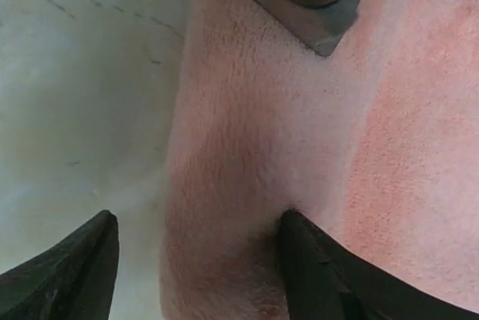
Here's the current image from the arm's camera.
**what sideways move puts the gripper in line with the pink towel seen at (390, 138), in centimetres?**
It's 6.8 centimetres right.

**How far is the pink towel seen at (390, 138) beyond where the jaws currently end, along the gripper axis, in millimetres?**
It's 36 millimetres.

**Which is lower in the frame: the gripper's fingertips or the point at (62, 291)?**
In the frame, the point at (62, 291) appears lower than the gripper's fingertips.

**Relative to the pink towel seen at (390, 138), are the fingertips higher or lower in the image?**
In the image, the fingertips appear lower than the pink towel seen at (390, 138).

